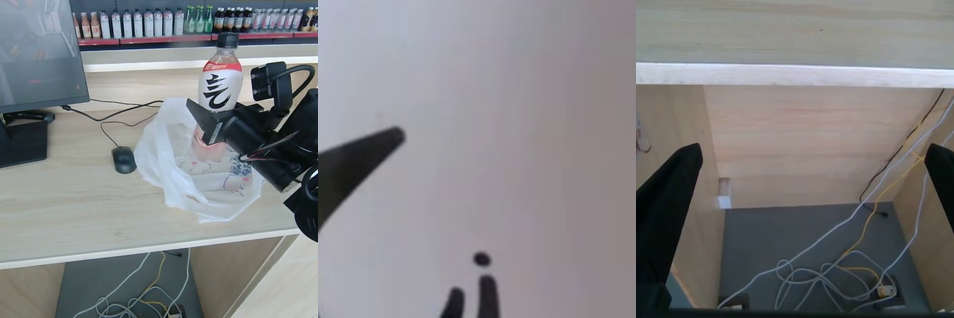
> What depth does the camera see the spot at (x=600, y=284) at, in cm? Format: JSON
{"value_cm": 5.9}
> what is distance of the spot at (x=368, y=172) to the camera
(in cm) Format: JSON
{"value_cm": 6.2}
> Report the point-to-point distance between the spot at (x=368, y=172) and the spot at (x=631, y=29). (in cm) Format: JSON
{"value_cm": 2.7}
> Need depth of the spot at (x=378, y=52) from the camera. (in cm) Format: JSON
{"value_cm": 5.8}
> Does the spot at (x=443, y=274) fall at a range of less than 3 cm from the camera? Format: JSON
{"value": false}
